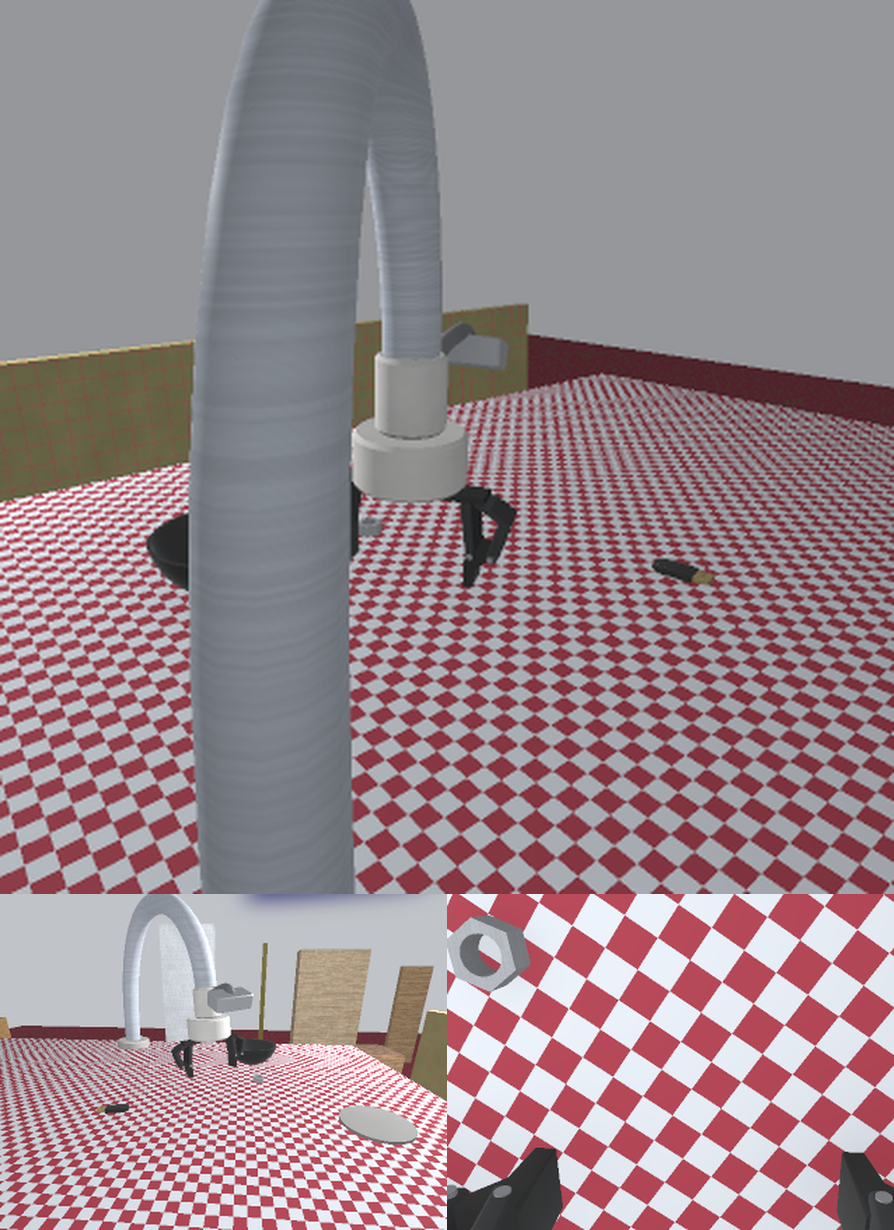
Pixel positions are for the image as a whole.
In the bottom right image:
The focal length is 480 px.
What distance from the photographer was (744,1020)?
0.496 ft

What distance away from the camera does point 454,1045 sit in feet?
0.567

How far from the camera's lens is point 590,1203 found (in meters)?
0.186

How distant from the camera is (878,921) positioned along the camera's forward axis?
0.438ft

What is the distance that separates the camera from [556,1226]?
0.193 m

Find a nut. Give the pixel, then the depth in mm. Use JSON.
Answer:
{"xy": [473, 960], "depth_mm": 155}

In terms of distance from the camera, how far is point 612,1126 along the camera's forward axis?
0.173 m

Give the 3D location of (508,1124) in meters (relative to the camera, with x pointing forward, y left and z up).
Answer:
(0.180, 0.057, -0.021)

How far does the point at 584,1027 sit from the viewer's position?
162 millimetres

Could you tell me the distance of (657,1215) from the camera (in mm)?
183
